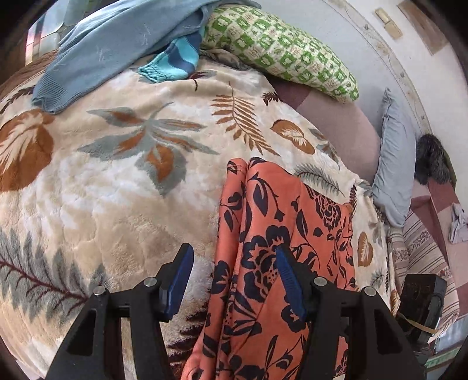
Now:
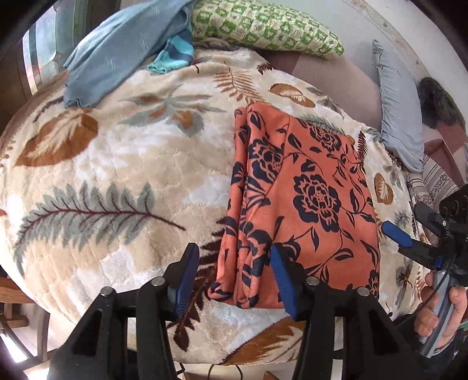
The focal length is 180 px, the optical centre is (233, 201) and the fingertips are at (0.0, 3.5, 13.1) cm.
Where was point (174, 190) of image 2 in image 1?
[135, 279]
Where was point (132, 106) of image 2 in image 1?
[102, 125]
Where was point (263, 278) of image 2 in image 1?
out of view
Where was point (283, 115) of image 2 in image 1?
[294, 181]
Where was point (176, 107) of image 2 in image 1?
[156, 137]
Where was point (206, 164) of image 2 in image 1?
[180, 239]
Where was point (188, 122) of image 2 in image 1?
[165, 169]
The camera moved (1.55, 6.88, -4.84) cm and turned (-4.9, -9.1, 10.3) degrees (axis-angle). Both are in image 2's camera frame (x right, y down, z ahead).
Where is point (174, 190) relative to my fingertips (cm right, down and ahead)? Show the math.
In image 1: (135, 279)
Lens distortion: too large to triangulate
Depth ≈ 17.3 cm
Right of the camera ≈ -5.9 cm
Down from the camera ≈ -1.0 cm
From the fingertips = (right, down, depth) - fingertips = (-5.9, -1.0, 17.3) - (0.0, 3.5, 13.1) = (-5.9, -4.5, 4.2) cm
Between the fingers? no
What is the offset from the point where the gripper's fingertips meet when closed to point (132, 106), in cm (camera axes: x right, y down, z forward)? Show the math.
In image 1: (102, 125)
Lens distortion: too large to triangulate
Depth ≈ 20.9 cm
Right of the camera ≈ -14.9 cm
Down from the camera ≈ -14.0 cm
From the fingertips = (right, down, depth) - fingertips = (-14.9, -14.0, 20.9) - (0.0, 3.5, 13.1) = (-14.9, -17.5, 7.8) cm
Between the fingers? no
